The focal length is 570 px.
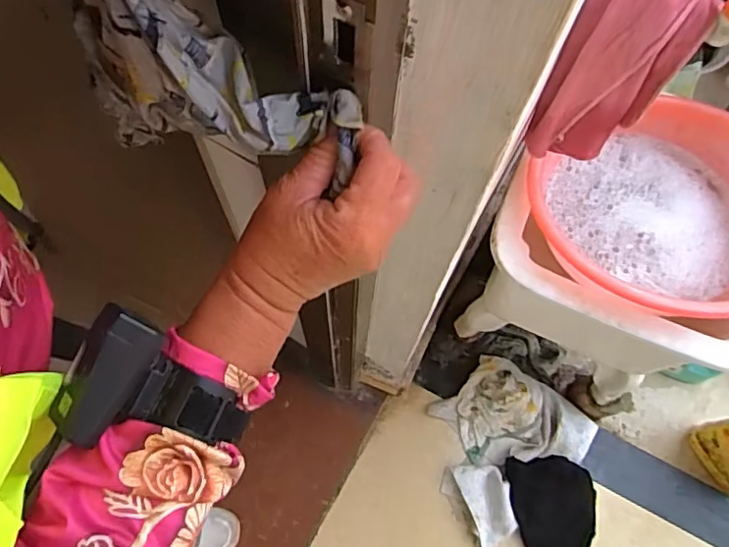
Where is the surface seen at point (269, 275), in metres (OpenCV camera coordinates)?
(-0.054, 0.001, 0.315)

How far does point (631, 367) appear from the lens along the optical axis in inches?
37.82

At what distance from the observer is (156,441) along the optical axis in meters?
0.288

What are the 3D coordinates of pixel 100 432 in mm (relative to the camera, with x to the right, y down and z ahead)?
(-137, 83, 289)

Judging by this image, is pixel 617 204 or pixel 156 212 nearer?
pixel 617 204

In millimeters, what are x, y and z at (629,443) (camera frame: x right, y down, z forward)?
(523, 336, 1182)

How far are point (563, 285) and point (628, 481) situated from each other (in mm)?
588

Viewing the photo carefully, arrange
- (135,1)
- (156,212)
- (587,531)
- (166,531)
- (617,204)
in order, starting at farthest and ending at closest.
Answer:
1. (156,212)
2. (587,531)
3. (617,204)
4. (166,531)
5. (135,1)

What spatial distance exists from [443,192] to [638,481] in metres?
0.952

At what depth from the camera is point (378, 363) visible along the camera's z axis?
1.060 meters

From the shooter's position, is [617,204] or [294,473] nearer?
[617,204]

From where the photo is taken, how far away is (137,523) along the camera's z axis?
27.5 cm

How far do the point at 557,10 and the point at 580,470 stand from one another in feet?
3.403

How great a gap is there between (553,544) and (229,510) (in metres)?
0.595

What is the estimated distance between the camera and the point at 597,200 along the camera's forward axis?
861 millimetres

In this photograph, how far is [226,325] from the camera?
1.027 ft

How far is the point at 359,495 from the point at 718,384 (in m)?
0.822

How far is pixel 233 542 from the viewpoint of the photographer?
3.421 ft

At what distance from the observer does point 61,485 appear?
27.8 cm

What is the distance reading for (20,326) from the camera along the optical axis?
305mm

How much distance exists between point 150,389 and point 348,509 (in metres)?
0.927

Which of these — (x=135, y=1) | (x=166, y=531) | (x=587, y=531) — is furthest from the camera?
(x=587, y=531)

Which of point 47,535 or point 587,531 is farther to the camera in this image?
point 587,531
